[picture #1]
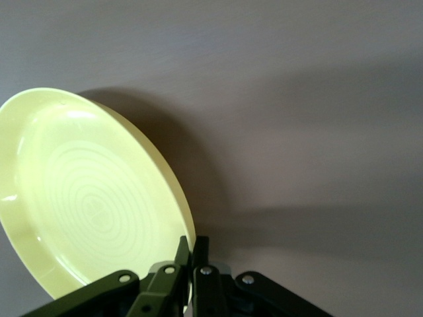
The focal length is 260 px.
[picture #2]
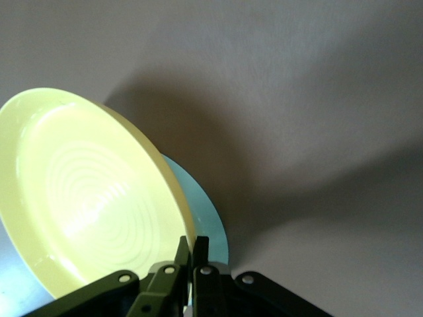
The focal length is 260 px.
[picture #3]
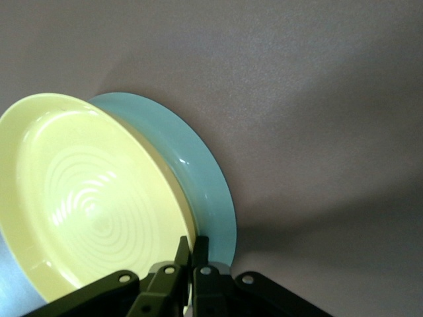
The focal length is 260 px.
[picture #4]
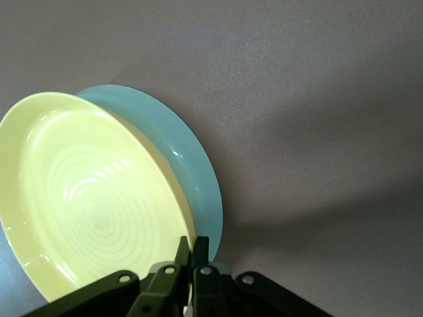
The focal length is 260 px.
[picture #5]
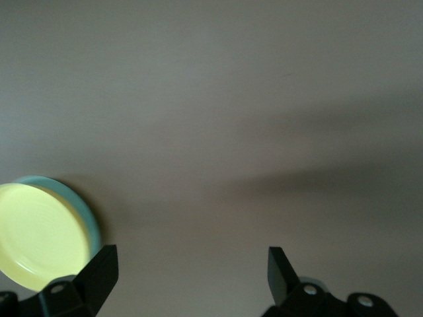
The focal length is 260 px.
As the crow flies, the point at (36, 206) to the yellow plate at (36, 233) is 4.9 centimeters.
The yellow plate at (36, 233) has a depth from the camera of 39.5 centimeters.
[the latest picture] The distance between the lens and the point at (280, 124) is 30.8 centimeters.
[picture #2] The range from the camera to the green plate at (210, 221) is 22.7 centimeters.
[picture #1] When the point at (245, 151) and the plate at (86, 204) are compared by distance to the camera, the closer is the point at (245, 151).
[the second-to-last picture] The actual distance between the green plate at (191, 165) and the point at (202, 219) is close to 3.3 centimeters.
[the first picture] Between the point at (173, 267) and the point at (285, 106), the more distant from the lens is the point at (285, 106).
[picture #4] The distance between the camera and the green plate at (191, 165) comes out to 15.8 centimeters.
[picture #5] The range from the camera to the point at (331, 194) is 32.2 centimeters.
